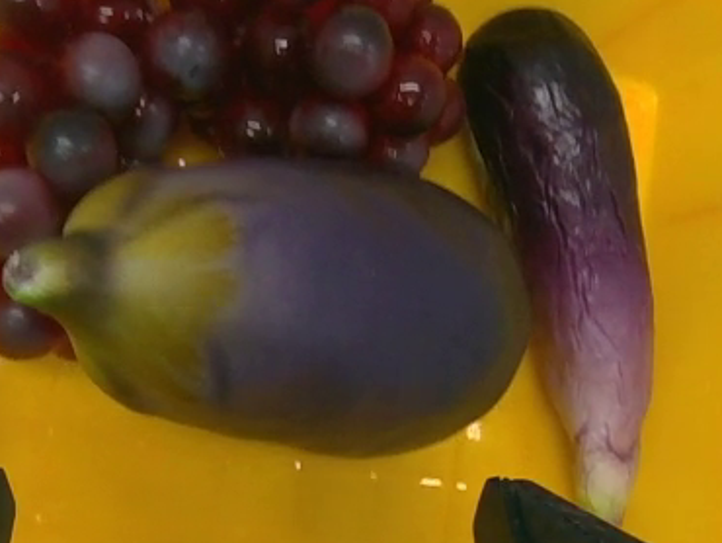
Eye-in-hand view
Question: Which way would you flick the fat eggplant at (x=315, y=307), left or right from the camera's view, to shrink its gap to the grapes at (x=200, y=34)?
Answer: left

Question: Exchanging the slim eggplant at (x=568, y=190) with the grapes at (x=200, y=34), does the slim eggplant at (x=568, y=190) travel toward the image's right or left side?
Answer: left

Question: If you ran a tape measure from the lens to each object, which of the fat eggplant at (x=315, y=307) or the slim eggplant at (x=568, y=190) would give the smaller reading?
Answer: the fat eggplant

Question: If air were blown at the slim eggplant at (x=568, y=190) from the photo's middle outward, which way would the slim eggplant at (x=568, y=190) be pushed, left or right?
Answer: right

